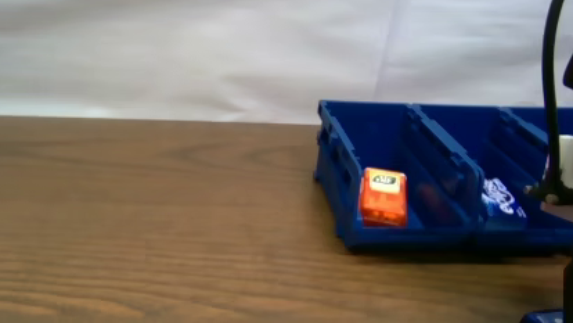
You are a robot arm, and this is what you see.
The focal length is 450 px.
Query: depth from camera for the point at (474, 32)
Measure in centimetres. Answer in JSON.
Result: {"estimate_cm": 60.4}
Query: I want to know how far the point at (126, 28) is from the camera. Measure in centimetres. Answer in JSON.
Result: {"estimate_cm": 54.9}
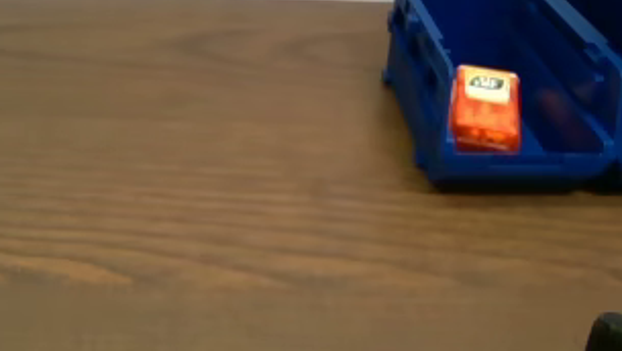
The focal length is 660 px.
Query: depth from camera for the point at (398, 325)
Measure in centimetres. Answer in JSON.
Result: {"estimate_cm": 32.3}
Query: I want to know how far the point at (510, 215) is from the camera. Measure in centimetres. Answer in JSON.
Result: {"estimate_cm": 39.3}
